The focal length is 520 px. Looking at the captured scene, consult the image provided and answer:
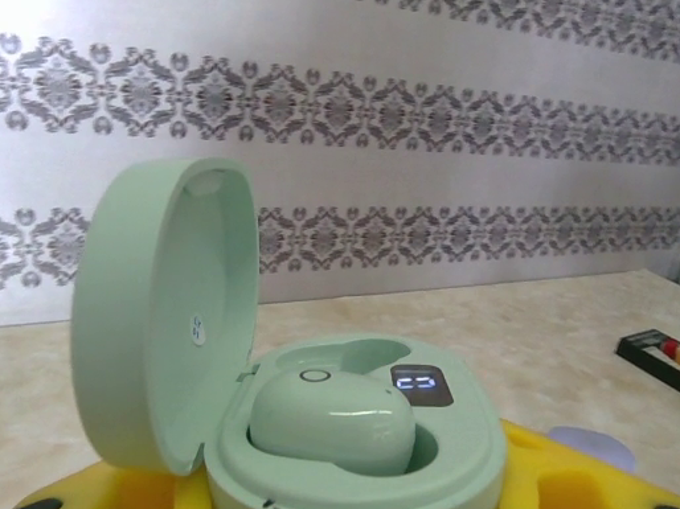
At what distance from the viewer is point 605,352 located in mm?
542

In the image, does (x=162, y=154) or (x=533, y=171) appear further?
(x=533, y=171)

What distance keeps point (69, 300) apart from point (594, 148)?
63.6 centimetres

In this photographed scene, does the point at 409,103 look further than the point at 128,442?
Yes

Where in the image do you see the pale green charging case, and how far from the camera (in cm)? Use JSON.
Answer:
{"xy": [360, 466], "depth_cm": 5.9}

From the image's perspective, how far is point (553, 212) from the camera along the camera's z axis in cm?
68.3

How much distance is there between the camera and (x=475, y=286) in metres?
0.668

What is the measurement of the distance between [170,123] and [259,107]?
80mm

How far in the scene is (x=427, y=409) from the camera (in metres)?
0.072

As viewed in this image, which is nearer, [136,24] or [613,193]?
[136,24]

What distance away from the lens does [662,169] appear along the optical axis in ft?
2.429

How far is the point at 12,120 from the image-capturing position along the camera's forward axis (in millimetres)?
400

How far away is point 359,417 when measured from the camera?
2.40 inches

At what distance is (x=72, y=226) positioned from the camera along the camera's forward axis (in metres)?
0.446

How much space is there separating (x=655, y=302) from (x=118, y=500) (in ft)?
2.536

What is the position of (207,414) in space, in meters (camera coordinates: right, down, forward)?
(-0.019, 0.023, 0.073)

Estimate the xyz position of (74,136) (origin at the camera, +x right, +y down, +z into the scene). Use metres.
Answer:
(-0.214, -0.095, 0.422)

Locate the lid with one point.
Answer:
(155,313)

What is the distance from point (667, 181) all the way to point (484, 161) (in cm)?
35.0
